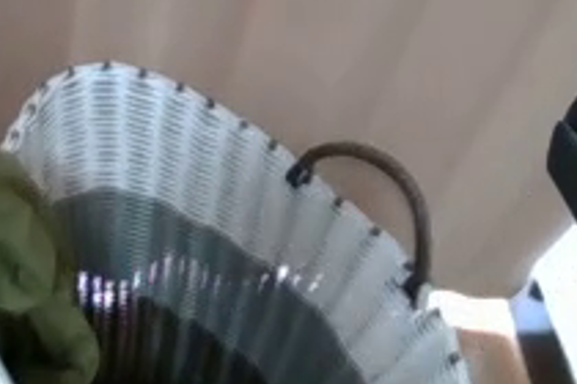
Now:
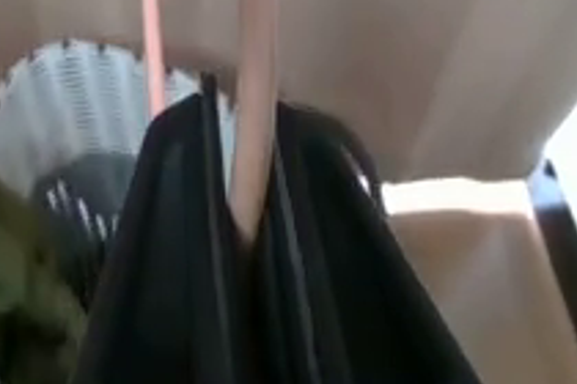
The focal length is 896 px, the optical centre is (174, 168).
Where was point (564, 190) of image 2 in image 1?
[552, 317]
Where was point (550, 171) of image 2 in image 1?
[536, 294]
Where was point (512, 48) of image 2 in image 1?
[524, 152]
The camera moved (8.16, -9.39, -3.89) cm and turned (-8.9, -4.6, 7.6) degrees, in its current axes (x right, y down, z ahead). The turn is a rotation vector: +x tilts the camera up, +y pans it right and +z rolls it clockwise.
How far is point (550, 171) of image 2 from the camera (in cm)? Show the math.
Same point in image 1: (536, 294)
Lens distortion: small
Without the rotation = (536, 294) rotated by (8.9, 4.6, -7.6) degrees = (625, 101)
Parallax in x = 625 - 550 = 75 px
Pixels from centre = 625 - 174 = 451 px
Depth = (focal length * move right - pixels from centre * move ahead) / parallax = (896 * 8.16 - 451 * (-3.89)) / 75 = (7311.36 - (-1754.39)) / 75 = 9065.75 / 75 = 120.9 cm
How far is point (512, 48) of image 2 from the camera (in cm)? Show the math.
Same point in image 1: (524, 152)
Lens distortion: small
Without the rotation = (524, 152) rotated by (8.9, 4.6, -7.6) degrees = (602, -46)
Parallax in y = -46 - 48 = -94 px
Pixels from centre = -46 - 168 = -214 px
Depth = (focal length * move down - pixels from centre * move ahead) / parallax = (896 * (-9.39) - (-214) * (-3.89)) / (-94) = (-8413.44 - 832.46) / (-94) = -9245.9 / (-94) = 98.4 cm
